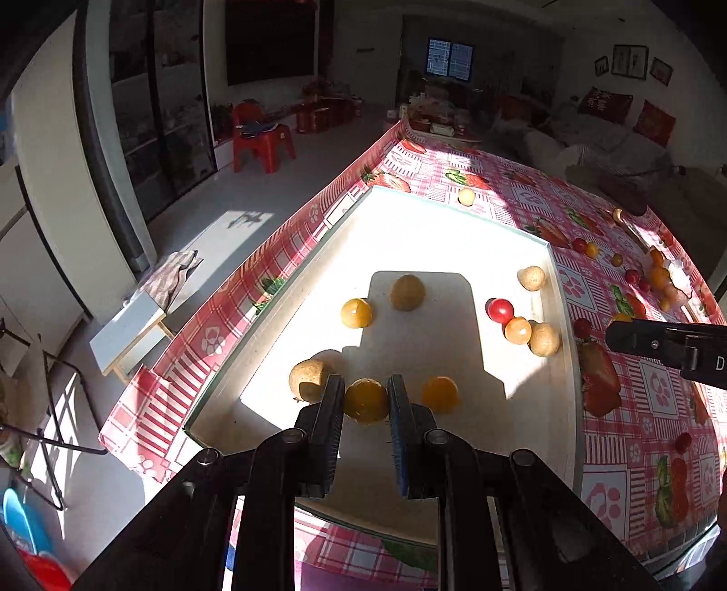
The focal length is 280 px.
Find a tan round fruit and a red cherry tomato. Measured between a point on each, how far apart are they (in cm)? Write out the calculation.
Tan round fruit: pixel (306, 380), depth ≈ 14.4 cm
Red cherry tomato: pixel (500, 310), depth ≈ 20.0 cm
Offset in the image plane ≈ 14.1 cm
Depth offset = 20.0 - 14.4 = 5.6 cm
Total distance = √(offset in the image plane² + depth offset²) = √(14.1² + 5.6²) = 15.2 cm
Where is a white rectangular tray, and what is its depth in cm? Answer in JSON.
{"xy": [521, 398], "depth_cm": 16.7}
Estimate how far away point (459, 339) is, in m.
0.197
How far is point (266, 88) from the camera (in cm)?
202.0
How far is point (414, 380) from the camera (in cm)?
17.4
